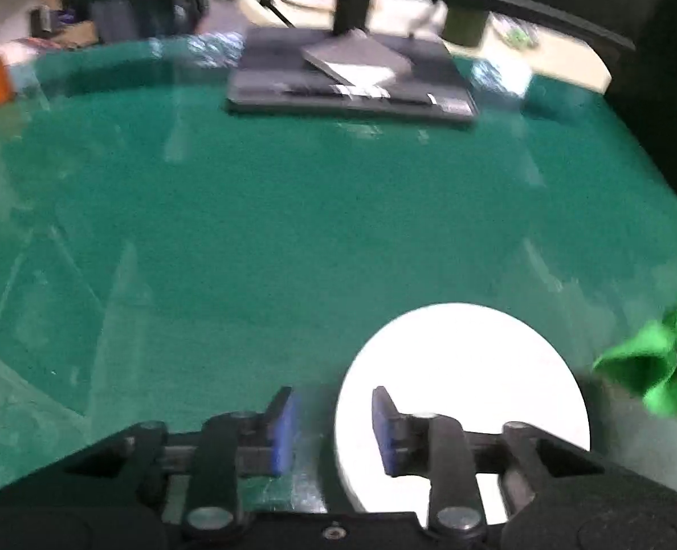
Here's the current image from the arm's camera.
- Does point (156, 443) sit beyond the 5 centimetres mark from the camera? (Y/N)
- Y
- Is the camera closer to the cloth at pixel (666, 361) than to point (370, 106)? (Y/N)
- Y
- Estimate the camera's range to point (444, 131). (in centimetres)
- Approximately 34.6 centimetres.
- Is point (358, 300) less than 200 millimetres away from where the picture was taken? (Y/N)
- N
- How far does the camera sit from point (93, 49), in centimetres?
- Looks like 39.7 centimetres.
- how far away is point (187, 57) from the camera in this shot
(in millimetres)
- I'd say 384 millimetres.
